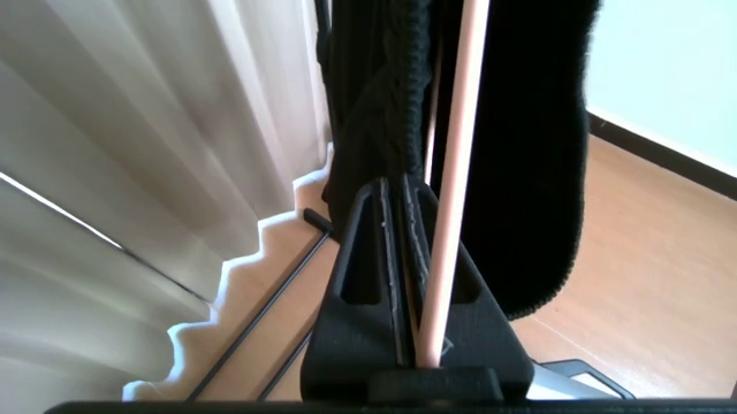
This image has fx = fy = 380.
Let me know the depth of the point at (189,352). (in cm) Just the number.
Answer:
119.3
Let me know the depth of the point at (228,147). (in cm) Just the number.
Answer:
101.3
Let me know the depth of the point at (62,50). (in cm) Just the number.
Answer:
56.4
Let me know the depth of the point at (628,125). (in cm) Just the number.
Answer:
147.0
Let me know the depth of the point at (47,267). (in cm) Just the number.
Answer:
74.1
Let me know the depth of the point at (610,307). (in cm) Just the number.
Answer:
120.4
